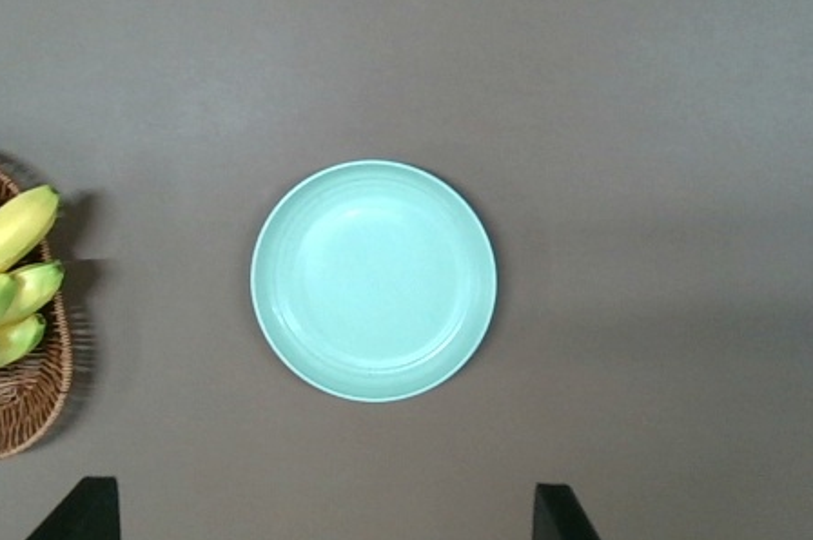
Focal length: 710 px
<question>I need the width of the empty plate.</question>
<answer>201 mm</answer>
